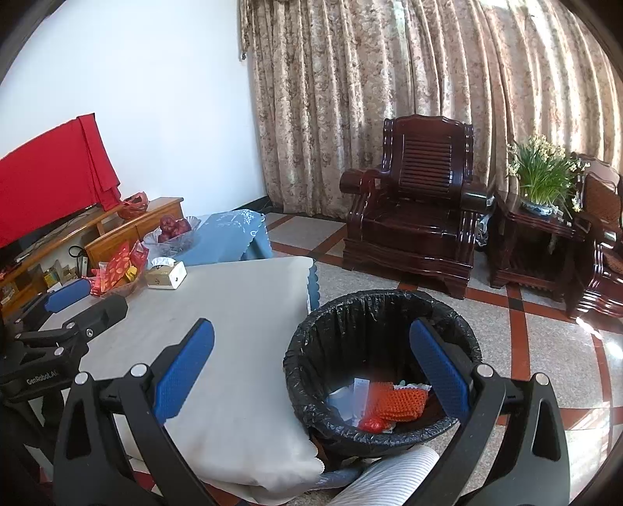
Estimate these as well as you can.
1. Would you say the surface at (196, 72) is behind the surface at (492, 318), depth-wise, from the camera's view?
Yes
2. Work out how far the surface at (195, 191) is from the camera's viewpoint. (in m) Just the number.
2.05
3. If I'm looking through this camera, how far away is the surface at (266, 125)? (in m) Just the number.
2.35
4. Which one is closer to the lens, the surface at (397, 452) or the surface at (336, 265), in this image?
surface at (397, 452)
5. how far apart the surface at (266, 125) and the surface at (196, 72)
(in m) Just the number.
1.03
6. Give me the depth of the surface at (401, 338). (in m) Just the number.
0.49
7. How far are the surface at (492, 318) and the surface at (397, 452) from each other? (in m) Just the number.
1.11
